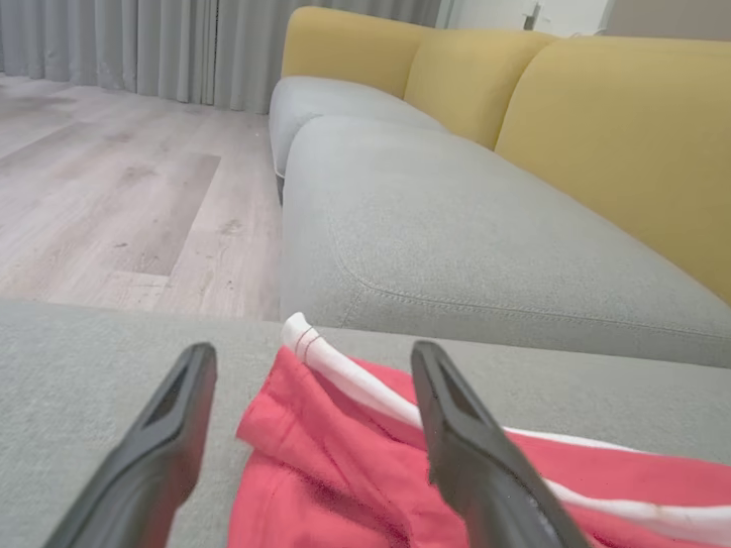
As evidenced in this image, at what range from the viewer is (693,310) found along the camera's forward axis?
0.64m

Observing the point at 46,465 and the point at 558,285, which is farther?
the point at 558,285

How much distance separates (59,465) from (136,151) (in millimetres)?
2110

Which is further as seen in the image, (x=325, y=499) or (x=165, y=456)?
(x=325, y=499)

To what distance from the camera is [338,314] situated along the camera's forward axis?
0.54 m

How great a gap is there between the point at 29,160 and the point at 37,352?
1.79 m

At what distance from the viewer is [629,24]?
162.4 centimetres

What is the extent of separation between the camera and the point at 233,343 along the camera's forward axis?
306mm

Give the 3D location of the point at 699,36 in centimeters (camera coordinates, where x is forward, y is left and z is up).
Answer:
(135.8, -83.4, 59.4)

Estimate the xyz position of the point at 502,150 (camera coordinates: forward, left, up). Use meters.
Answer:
(1.567, -0.404, 0.365)

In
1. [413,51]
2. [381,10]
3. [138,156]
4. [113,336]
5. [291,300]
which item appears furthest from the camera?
[381,10]

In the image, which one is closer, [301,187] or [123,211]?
[301,187]

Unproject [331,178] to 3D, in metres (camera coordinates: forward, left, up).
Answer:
(0.870, 0.060, 0.164)

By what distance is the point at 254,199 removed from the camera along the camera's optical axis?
1771 mm

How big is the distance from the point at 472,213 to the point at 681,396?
0.41 m

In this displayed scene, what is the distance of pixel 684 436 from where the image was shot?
0.31 m

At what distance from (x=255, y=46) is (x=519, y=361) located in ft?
11.32

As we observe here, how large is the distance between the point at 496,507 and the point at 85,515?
0.06m

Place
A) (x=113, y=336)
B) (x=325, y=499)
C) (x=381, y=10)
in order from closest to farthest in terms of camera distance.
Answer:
(x=325, y=499) < (x=113, y=336) < (x=381, y=10)

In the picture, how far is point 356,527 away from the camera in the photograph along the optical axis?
17.1cm

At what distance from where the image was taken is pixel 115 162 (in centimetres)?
182.1

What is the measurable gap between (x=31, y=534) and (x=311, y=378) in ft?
0.40

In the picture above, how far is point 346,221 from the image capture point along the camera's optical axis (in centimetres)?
67.5
